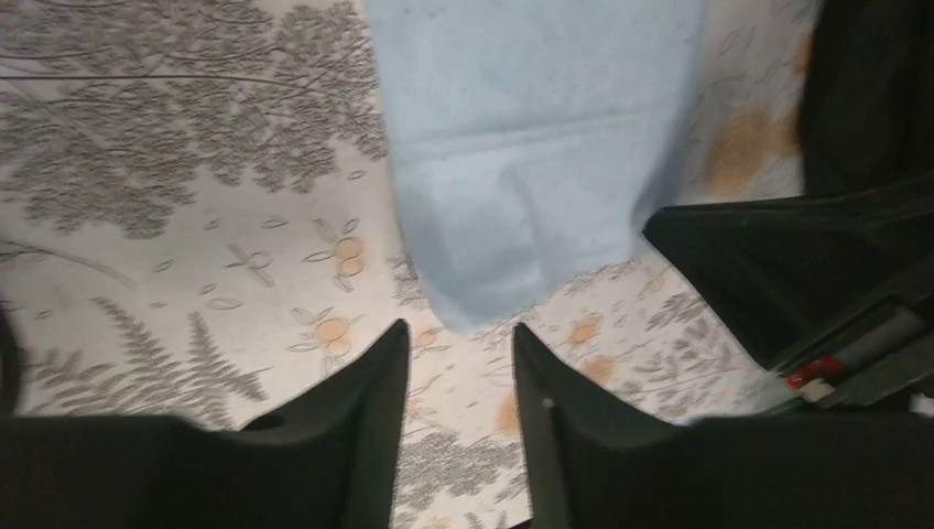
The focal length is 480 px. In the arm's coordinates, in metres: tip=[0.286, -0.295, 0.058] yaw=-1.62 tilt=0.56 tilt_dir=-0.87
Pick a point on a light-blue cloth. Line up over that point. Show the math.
Light-blue cloth: at (540, 88)
Going straight down, the gripper lands at: (409, 259)
Offset right in the image ≈ 0.054 m
Offset up in the image ≈ 0.063 m
Image right, in the arm's axes = (cos(yaw), sin(yaw)) = (cos(-1.62), sin(-1.62)) = (-0.049, -0.999)
Image up, in the arm's axes = (-sin(yaw), cos(yaw)) = (0.999, -0.049)
Move = offset right × image right + offset up × image up = 0.054 × (-0.049, -0.999) + 0.063 × (0.999, -0.049) = (0.060, -0.057) m
Goal = tip + move = (0.286, -0.295) + (0.060, -0.057) = (0.346, -0.352) m
Distance to move = √(0.060² + (-0.057)²) = 0.083 m
Already lined up (within 0.02 m)? 0.083 ≥ 0.02, so no
